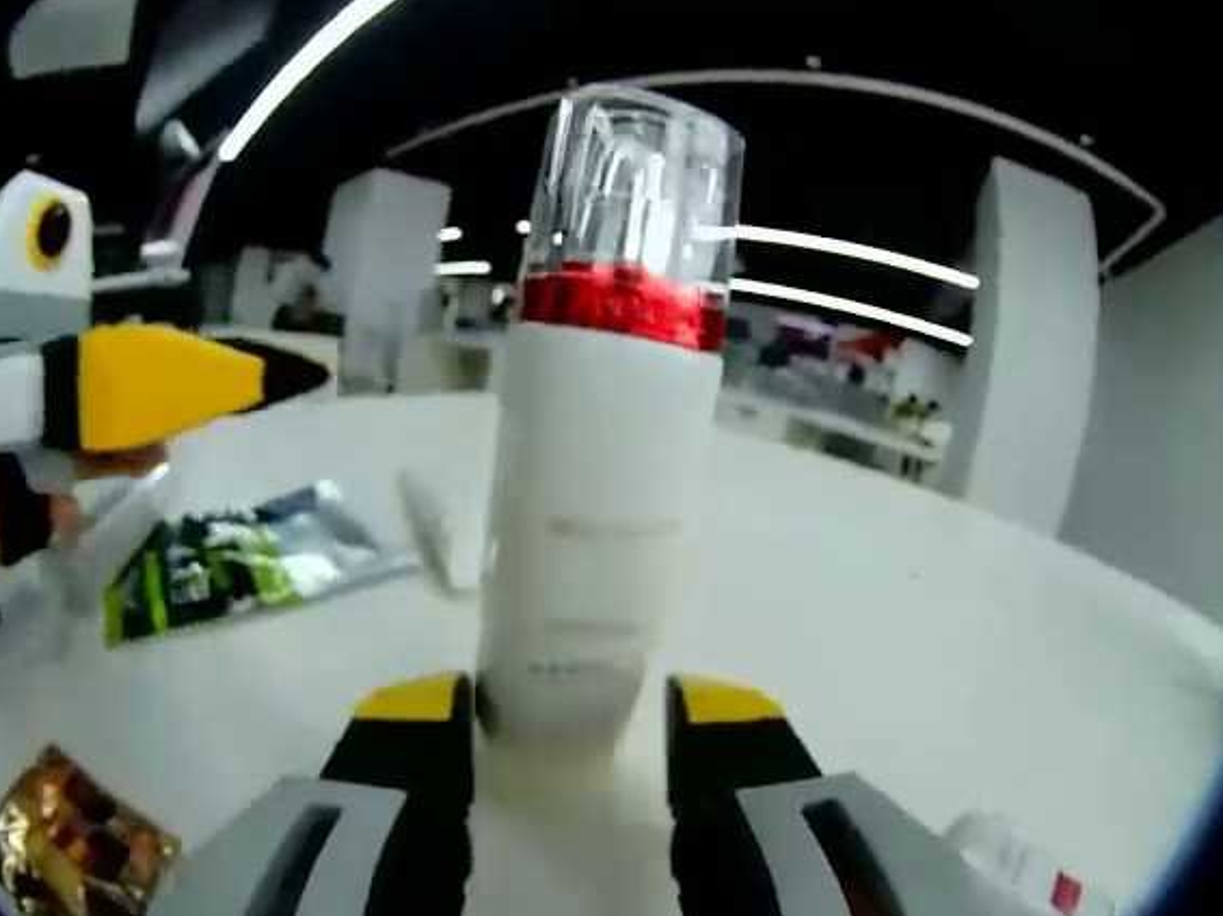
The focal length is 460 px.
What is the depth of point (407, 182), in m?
3.733
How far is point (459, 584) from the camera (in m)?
0.201
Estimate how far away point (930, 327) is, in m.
3.650
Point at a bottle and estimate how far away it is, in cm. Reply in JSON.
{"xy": [614, 338], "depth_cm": 7.2}
